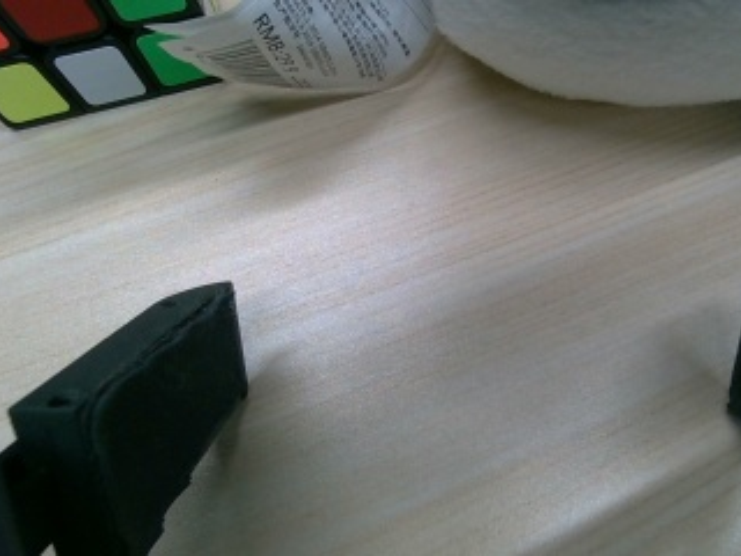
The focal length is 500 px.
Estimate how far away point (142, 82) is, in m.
0.124
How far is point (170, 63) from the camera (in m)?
0.123
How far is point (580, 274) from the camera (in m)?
0.108
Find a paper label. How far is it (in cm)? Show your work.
Location: (334, 45)
Edge pixels: (163, 45), (427, 45)
Size in the image = 427 - 163 = 264 px
Real size ≈ 6.0 cm
Distance from the camera = focal length × real size / size in the image = 500 × 6.0 / 264 = 11.4 cm
